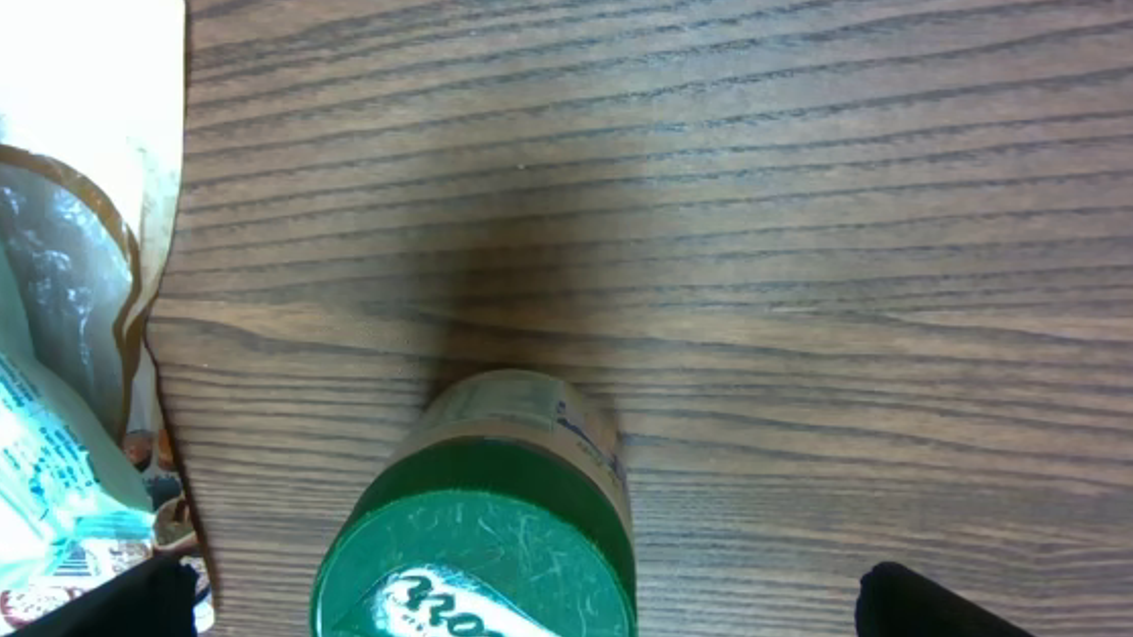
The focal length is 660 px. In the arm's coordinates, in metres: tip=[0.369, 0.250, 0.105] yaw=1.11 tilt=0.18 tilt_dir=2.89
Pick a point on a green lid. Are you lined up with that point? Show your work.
Green lid: at (474, 601)
Spot straight below the gripper: (550, 494)
Gap right in the picture ~ -0.013 m
Gap up in the picture ~ -0.019 m
Picture right, in the arm's axes = (cos(yaw), sin(yaw)) = (cos(1.11), sin(1.11)) = (0.445, 0.896)
Picture up, in the arm's axes = (-sin(yaw), cos(yaw)) = (-0.896, 0.445)
Move = gap right * picture right + gap up * picture up = -0.013 * (0.445, 0.896) + (-0.019) * (-0.896, 0.445) = (0.011, -0.020) m
New position = tip + move = (0.369, 0.250) + (0.011, -0.020) = (0.380, 0.230) m
Distance to move = sqrt(0.011**2 + (-0.020)**2) = 0.023 m
Lined up (within 0.02 m)? 0.023 >= 0.02, so no
